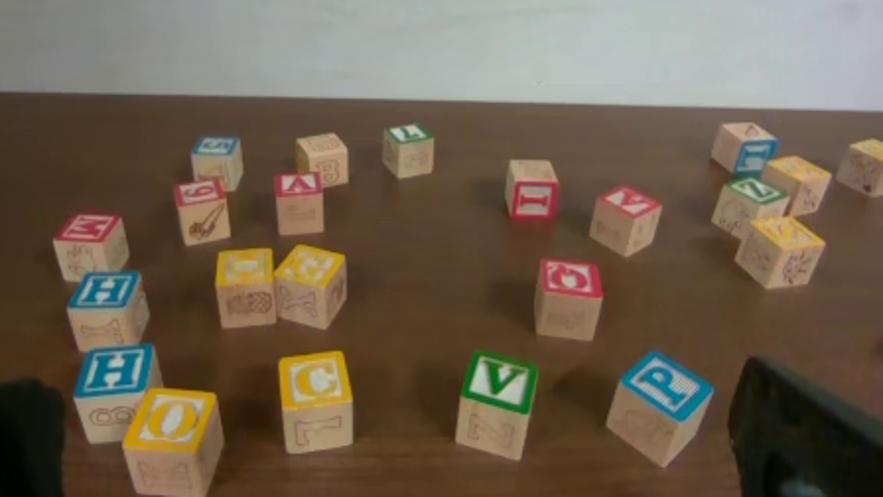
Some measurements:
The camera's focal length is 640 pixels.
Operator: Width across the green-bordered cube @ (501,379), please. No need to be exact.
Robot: 3 cm
